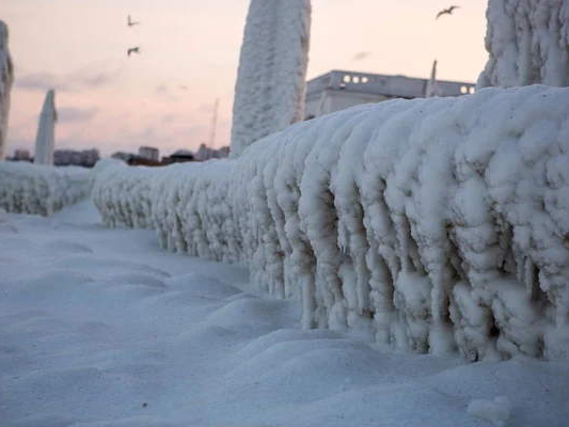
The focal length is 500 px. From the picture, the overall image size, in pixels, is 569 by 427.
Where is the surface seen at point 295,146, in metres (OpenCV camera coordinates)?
(0.06, -0.35, 2.68)

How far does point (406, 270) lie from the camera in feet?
6.54

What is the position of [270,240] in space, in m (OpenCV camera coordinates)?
(-0.09, 0.17, 3.16)

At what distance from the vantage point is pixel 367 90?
14.9 metres

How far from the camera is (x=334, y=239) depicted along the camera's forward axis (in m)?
2.44

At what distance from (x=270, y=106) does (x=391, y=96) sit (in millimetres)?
9660

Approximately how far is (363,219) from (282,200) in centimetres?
66

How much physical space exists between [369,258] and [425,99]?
699 millimetres

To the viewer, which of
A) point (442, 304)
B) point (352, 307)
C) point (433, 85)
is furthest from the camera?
point (433, 85)

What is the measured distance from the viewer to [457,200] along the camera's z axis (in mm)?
1687

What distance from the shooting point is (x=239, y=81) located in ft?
22.7

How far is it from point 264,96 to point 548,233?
5615 mm

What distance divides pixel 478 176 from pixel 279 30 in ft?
18.1

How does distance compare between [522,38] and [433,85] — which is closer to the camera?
[522,38]

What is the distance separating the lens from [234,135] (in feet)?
22.7

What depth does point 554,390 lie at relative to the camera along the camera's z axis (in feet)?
4.66

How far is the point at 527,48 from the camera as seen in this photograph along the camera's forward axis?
289cm

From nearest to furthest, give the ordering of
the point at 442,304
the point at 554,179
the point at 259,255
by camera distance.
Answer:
the point at 554,179 → the point at 442,304 → the point at 259,255

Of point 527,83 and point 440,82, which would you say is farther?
point 440,82

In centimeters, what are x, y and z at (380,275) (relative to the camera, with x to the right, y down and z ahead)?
(41, 27, 215)

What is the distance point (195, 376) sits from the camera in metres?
2.02

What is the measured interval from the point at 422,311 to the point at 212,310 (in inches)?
53.7

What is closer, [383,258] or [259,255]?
[383,258]
